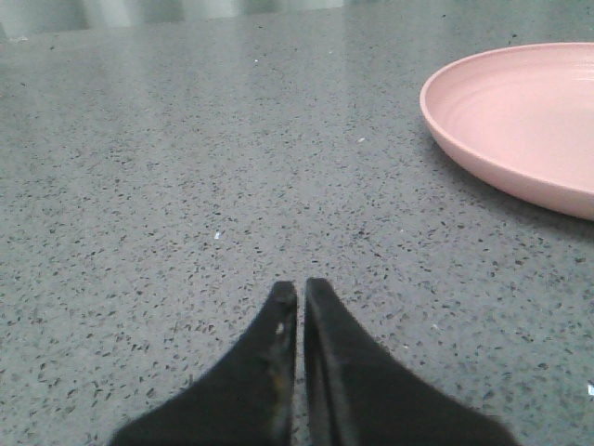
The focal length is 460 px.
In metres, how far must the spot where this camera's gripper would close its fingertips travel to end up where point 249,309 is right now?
0.064

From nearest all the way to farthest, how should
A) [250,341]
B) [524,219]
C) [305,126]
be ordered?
[250,341]
[524,219]
[305,126]

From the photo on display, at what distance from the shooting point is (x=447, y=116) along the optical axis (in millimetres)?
282

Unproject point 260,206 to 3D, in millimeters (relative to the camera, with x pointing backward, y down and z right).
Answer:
(-235, 1, -19)

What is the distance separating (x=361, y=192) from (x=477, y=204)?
2.23 inches

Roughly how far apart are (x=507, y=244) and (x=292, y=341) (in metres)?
0.145

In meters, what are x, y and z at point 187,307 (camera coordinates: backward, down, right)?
(-0.181, 0.040, -0.044)

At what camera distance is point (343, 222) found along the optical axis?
0.220 meters

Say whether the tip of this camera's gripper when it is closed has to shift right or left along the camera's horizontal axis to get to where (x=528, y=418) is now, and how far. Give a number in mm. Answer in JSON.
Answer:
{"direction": "right", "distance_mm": 68}

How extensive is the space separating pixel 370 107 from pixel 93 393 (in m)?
0.254

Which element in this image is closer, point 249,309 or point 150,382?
point 150,382

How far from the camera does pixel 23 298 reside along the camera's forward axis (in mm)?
191

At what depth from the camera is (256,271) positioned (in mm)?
195

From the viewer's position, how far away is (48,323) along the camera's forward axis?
17.9cm

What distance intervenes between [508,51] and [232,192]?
0.218 m

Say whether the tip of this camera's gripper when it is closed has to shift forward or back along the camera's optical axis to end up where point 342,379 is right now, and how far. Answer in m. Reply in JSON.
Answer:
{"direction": "back", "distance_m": 0.048}

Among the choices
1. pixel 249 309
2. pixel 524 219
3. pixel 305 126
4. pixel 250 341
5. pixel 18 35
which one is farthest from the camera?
pixel 18 35

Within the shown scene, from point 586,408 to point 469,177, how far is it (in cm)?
13.1

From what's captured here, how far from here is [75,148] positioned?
309mm

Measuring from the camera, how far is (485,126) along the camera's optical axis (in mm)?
282

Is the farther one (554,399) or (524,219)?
(524,219)

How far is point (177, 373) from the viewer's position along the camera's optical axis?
0.513ft

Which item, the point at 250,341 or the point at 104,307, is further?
the point at 104,307

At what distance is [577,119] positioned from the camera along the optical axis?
0.939 feet

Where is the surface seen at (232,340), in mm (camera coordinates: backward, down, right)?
(-166, 49, -24)

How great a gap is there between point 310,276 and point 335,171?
86 mm

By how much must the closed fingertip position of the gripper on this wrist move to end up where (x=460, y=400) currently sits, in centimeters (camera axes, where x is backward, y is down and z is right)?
(-2.6, 2.7, 5.1)
